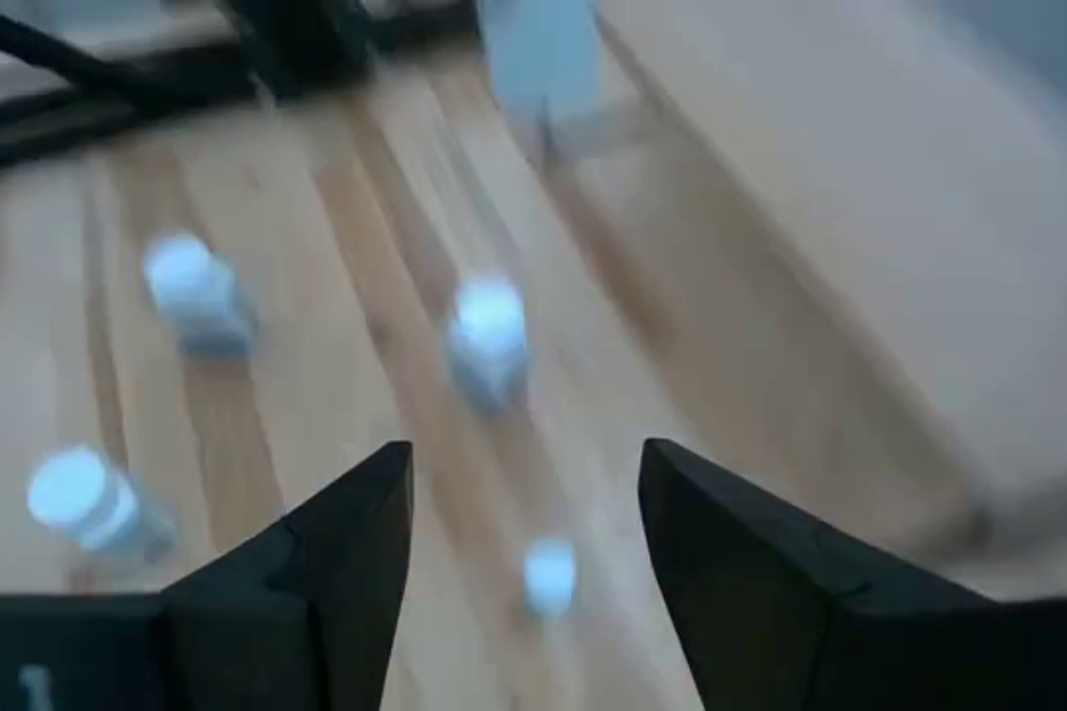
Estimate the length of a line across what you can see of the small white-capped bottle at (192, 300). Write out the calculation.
True span ≈ 5.2 cm
Edge pixels: (161, 314), (235, 282)
Span in pixels = sqrt((235 - 161)^2 + (314 - 282)^2) = 81 px
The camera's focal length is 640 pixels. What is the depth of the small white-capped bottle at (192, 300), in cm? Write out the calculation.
Depth = focal length * true span / span in pixels = 640 * 5.2 / 81 = 41.1 cm
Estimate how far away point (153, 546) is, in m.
0.386
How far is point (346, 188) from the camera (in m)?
0.552
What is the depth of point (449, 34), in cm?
65.1
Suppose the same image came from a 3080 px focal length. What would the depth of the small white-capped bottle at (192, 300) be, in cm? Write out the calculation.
Depth = focal length * true span / span in pixels = 3080 * 5.2 / 81 = 197.7 cm
